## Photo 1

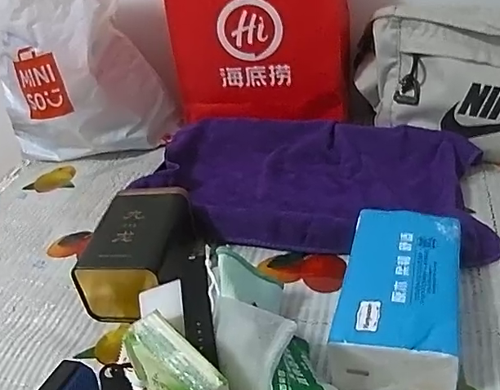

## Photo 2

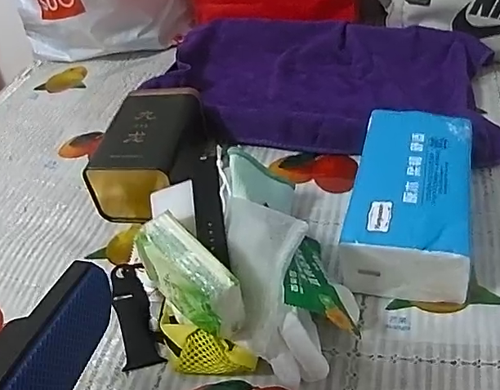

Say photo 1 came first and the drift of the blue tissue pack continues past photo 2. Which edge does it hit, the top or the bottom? the top
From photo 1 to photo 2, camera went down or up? down
